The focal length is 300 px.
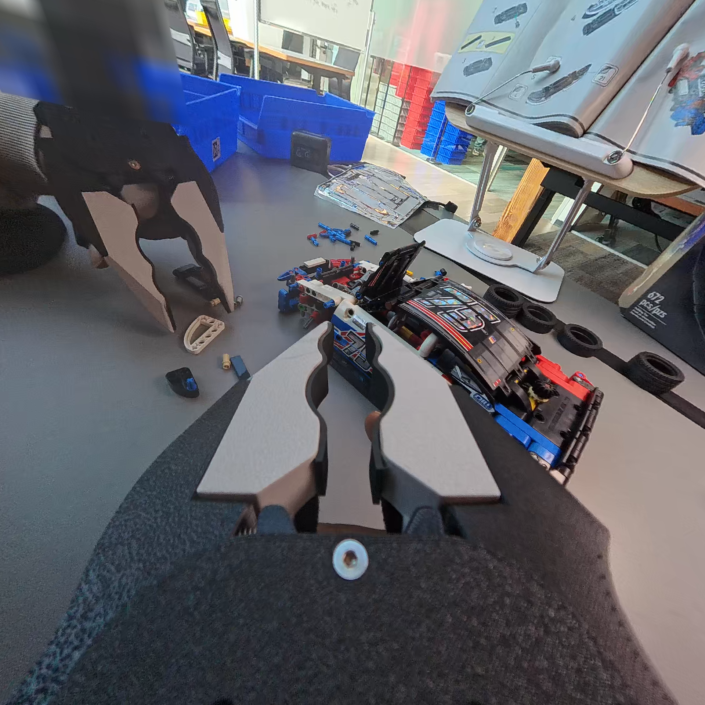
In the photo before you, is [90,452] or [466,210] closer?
[90,452]

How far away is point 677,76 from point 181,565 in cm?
49.0

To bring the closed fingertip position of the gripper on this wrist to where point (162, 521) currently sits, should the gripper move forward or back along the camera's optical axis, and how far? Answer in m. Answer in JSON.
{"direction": "back", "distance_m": 0.094}

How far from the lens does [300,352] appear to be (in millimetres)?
109

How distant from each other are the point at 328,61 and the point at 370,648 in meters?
5.078

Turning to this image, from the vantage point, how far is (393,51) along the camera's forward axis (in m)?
4.101

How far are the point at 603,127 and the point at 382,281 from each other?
11.52 inches

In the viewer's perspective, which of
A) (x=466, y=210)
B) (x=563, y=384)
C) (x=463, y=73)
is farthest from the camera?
(x=466, y=210)

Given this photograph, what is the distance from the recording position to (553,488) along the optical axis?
0.212 ft

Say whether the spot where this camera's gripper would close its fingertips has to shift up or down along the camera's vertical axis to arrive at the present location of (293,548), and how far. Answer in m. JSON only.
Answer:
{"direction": "down", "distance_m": 0.048}

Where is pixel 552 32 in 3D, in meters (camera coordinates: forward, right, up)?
(0.327, 0.222, 0.354)

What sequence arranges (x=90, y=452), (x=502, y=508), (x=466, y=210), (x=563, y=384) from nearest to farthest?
(x=502, y=508) → (x=90, y=452) → (x=563, y=384) → (x=466, y=210)

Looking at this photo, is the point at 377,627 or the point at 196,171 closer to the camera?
the point at 377,627

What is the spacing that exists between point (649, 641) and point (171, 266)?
442mm

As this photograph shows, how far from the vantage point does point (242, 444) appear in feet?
0.242

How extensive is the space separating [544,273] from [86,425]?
22.46 inches

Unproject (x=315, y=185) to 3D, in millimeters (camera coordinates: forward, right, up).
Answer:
(560, -70, 315)

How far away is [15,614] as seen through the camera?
0.120 meters

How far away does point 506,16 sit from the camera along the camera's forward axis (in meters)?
0.364

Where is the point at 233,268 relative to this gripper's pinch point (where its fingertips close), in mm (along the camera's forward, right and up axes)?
(167, -129, 76)

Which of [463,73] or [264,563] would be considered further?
[463,73]

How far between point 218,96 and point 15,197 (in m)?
0.349

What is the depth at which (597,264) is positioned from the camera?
264.3cm

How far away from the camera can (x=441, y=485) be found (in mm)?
65

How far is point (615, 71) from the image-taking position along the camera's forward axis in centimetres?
28.7

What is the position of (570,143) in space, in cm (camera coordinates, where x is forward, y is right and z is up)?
(31.4, 23.2, 22.2)

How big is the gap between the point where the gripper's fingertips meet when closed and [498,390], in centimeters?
10.7
